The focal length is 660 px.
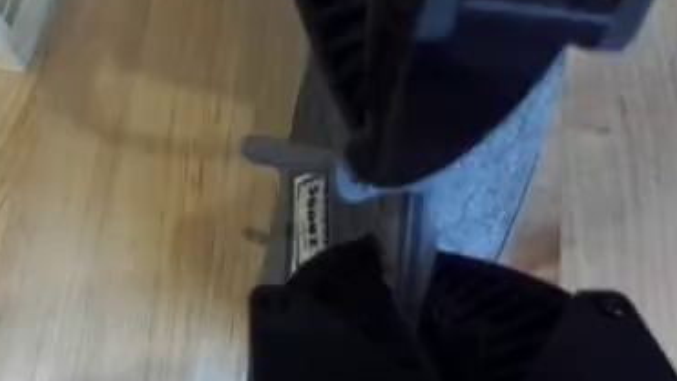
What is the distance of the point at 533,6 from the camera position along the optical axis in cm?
9.9

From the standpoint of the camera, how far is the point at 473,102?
115 mm

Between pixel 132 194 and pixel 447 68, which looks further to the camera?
pixel 132 194

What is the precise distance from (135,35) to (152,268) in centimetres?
11.3

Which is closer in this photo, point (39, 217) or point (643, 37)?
point (39, 217)

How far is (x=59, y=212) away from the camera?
27.5cm

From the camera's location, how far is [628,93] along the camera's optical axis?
300 mm

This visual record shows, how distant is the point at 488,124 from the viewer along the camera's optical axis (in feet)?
0.390

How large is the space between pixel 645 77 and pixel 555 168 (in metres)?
0.056

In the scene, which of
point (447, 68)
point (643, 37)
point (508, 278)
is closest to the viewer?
point (447, 68)

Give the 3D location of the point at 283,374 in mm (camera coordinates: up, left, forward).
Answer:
(-37, 11, 131)

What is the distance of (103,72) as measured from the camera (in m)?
0.298

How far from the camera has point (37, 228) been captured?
0.272 metres

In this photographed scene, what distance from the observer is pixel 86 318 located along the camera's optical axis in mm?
261

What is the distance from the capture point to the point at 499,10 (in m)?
0.100

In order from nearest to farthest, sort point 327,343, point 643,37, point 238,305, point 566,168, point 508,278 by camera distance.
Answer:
point 327,343 → point 508,278 → point 238,305 → point 566,168 → point 643,37

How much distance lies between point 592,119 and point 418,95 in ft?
0.662

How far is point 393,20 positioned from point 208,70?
0.662 feet

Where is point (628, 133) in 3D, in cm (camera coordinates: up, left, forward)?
(2.2, -11.6, 29.4)

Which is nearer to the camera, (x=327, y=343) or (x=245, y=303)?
(x=327, y=343)

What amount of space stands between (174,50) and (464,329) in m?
0.203

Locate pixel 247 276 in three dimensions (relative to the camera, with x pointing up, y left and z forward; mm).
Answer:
(-35, 37, 269)

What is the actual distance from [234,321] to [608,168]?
0.163 metres
